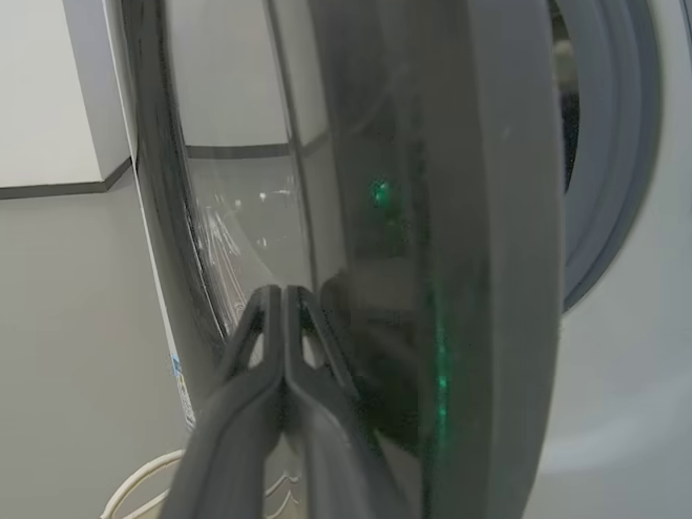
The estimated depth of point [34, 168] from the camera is 143.9 centimeters.
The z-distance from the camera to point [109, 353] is 81.0 centimeters.
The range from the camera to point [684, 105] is 21.3 centimeters.
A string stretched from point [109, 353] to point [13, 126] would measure 99.0 centimeters.
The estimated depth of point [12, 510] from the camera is 56.5 centimeters.
